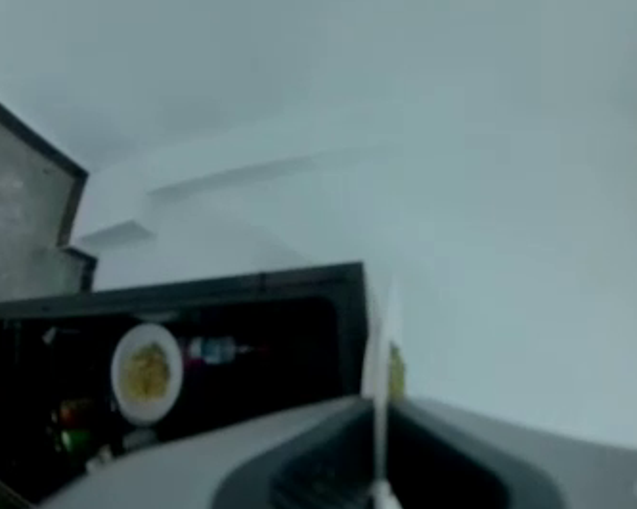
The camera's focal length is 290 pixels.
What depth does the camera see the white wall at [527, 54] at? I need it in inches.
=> 18.7 inches
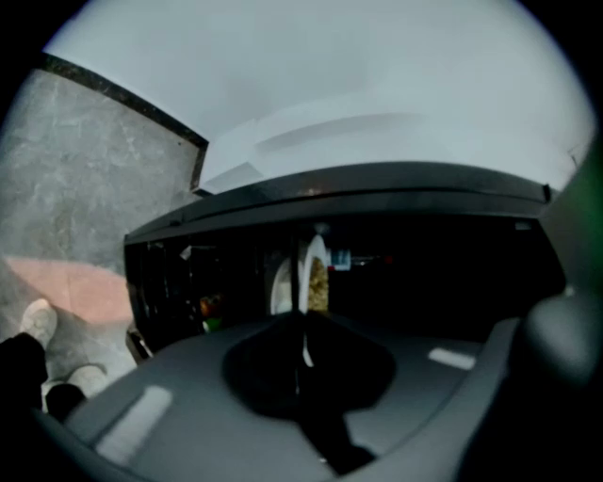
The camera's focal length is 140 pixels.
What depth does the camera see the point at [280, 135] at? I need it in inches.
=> 18.0 inches
